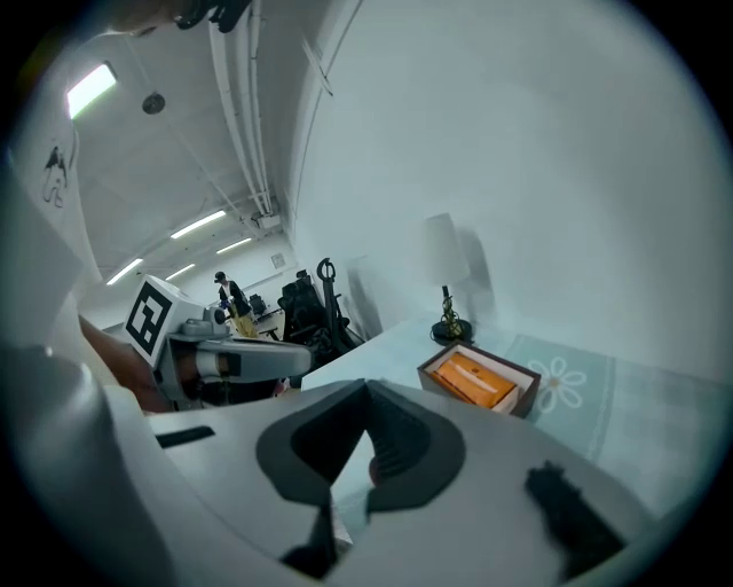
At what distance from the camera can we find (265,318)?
4.317 metres

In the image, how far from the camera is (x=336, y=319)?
47.21 inches

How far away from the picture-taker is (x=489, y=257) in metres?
0.433

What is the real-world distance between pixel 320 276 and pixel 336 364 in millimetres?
709

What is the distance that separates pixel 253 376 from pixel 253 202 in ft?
15.218

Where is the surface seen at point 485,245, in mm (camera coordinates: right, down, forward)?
(335, -139, 433)

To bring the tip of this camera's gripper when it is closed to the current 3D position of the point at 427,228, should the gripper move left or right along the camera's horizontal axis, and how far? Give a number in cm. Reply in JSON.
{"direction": "right", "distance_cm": 15.5}

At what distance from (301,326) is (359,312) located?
643mm

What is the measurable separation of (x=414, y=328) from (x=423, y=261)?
1.086 ft

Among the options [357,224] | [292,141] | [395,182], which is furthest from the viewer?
[292,141]

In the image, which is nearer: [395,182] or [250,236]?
[395,182]

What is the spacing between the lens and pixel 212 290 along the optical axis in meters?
3.940

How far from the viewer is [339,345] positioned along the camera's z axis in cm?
120.2

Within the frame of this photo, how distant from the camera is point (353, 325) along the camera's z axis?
218.8 centimetres

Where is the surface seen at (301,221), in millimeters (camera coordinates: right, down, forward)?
(-1032, -1128, 2482)

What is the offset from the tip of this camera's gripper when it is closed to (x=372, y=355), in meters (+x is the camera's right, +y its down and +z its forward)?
(0.024, 0.169, 0.497)

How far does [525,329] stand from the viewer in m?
0.396

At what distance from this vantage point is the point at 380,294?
115.8 centimetres

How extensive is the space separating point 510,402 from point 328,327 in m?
1.218

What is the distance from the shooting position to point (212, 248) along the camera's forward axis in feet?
12.816

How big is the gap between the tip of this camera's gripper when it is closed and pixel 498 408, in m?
0.278

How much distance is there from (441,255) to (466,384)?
297 millimetres

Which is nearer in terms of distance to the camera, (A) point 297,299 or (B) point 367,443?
(B) point 367,443

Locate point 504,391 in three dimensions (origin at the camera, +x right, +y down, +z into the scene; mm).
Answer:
(227, 162, 222)

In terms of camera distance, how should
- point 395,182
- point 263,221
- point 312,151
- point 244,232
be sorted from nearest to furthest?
point 395,182 < point 312,151 < point 263,221 < point 244,232

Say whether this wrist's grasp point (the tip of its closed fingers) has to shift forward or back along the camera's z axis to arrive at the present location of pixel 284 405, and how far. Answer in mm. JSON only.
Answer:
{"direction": "back", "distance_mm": 43}
